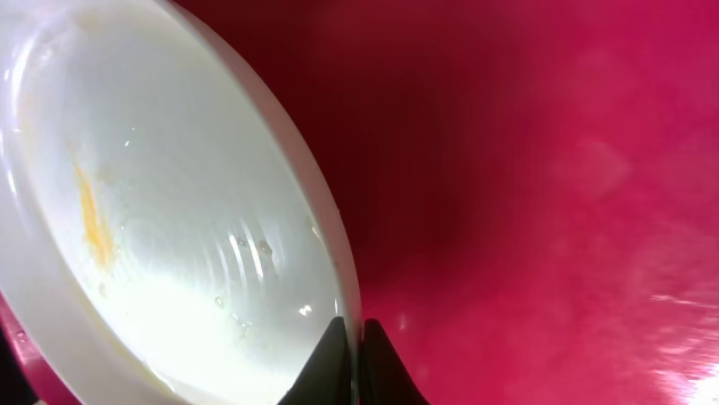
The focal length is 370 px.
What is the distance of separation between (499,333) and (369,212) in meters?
0.05

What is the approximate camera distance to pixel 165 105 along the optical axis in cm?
11.0

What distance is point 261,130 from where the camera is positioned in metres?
0.10

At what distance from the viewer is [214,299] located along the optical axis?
0.420ft

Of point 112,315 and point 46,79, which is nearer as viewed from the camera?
point 46,79

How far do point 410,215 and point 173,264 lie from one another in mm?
90

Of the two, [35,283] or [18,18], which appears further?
[35,283]

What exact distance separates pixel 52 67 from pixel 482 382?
0.556 ft

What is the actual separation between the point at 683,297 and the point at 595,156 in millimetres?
36

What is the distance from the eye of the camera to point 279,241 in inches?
4.29

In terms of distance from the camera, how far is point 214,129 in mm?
106

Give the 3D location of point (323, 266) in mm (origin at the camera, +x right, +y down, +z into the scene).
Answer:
(-10, 18, 103)

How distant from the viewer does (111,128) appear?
12.3 centimetres

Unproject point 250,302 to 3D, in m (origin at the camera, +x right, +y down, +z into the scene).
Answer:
(-0.036, 0.033, 0.121)

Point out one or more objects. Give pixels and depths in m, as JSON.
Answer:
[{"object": "plate", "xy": [143, 225], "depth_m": 0.133}, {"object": "tray", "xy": [540, 201], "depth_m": 0.086}]

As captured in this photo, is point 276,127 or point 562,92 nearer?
point 562,92

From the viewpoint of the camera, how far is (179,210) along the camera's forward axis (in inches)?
4.83

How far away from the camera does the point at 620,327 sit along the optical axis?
87 mm
